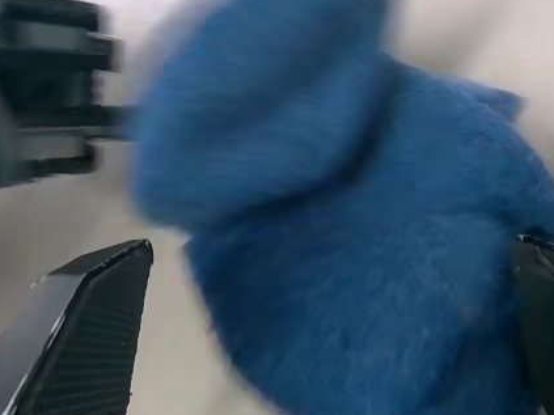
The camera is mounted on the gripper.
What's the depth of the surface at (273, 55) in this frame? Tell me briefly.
Looks like 3.6 inches.
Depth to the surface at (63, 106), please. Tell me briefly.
Close to 7.1 inches.
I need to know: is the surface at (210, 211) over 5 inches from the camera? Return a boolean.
false
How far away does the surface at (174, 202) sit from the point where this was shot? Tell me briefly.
3.9 inches.
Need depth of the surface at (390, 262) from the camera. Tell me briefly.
Maybe 3.8 inches.
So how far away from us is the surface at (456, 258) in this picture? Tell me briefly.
Maybe 3.6 inches.
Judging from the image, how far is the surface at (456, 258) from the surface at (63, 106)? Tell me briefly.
Around 5.7 inches, point to point.
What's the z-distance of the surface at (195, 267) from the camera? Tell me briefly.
Maybe 4.3 inches.
